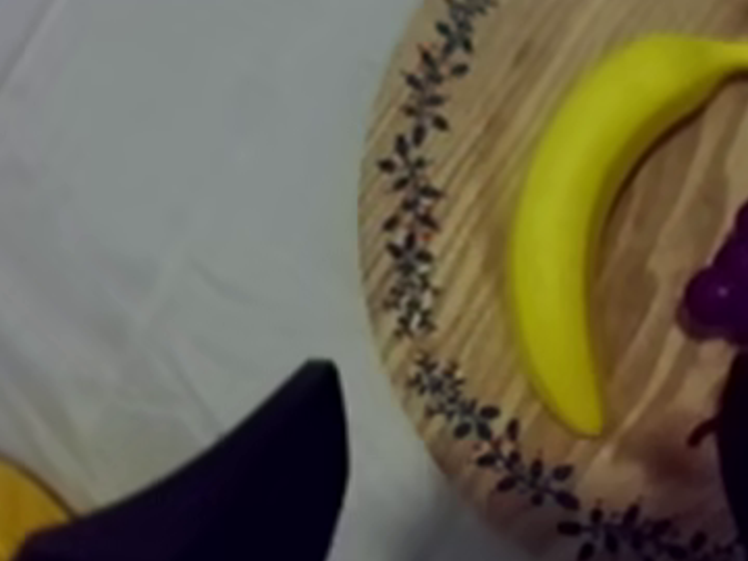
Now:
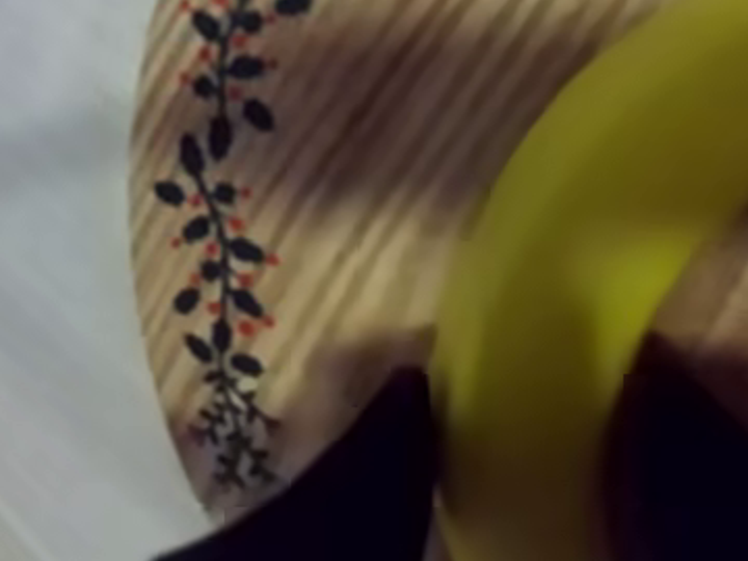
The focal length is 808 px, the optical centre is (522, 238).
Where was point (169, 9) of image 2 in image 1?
[393, 76]
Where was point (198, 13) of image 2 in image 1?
[410, 76]
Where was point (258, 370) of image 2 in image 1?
[433, 254]
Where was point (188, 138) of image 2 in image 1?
[400, 137]
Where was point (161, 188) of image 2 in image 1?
[382, 163]
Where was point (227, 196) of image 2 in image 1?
[421, 164]
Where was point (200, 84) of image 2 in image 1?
[409, 110]
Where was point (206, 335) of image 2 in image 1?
[403, 238]
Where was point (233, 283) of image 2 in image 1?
[422, 207]
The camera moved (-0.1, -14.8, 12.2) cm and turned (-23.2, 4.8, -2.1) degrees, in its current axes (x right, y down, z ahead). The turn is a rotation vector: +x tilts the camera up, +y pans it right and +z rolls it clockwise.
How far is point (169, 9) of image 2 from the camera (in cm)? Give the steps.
Match in image 1: (393, 76)
Lens distortion: too large to triangulate
Depth ≈ 15.3 cm
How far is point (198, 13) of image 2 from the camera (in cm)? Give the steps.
Match in image 1: (410, 76)
Lens distortion: too large to triangulate
Depth ≈ 15.2 cm
